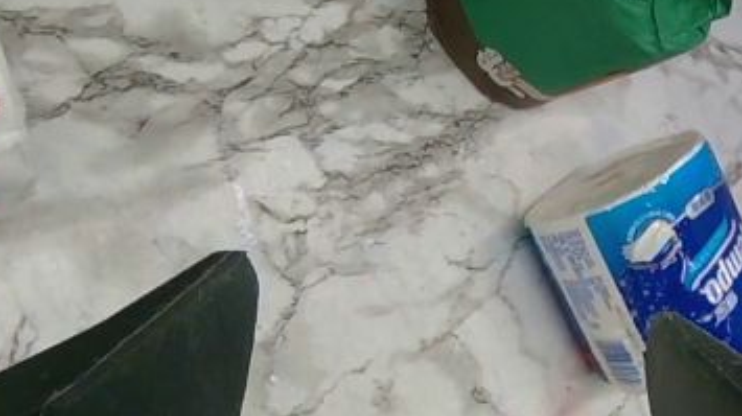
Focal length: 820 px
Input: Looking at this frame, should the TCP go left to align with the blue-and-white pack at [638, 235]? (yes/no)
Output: No
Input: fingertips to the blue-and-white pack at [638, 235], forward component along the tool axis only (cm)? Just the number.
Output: 17.9
